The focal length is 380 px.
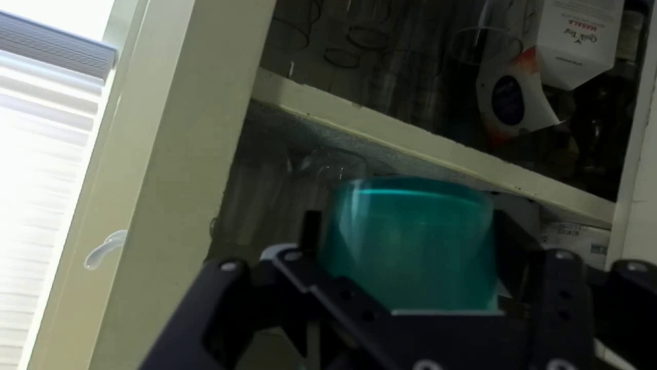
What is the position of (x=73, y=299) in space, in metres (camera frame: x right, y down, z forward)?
(-0.323, 0.143, 0.473)

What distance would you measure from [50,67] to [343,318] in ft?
1.722

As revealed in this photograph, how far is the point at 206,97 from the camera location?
0.226m

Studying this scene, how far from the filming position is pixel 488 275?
0.482ft

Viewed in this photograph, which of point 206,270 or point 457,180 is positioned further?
point 457,180

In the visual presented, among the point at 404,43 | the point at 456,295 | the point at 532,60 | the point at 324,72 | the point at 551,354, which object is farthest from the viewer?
the point at 324,72

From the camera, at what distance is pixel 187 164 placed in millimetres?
224

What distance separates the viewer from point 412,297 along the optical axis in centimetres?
13.7

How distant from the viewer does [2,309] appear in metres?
0.457

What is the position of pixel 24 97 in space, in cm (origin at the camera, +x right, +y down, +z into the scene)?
(-36.2, -10.4, 44.5)

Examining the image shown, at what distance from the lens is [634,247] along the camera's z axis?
386 millimetres

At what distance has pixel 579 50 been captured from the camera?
42.7 cm

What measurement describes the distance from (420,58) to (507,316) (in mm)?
495

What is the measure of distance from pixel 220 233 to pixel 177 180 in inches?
4.94

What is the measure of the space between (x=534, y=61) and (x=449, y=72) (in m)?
0.216

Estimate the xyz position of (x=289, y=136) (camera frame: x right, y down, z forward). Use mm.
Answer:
(-39, -46, 352)

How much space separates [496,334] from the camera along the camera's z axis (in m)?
0.089

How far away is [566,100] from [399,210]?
0.481 meters

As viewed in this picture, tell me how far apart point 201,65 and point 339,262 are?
0.498 feet

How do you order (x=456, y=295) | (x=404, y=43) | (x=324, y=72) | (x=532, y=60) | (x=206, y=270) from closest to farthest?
(x=206, y=270)
(x=456, y=295)
(x=532, y=60)
(x=404, y=43)
(x=324, y=72)

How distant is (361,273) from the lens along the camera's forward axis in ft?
0.465

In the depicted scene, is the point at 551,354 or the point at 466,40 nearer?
the point at 551,354
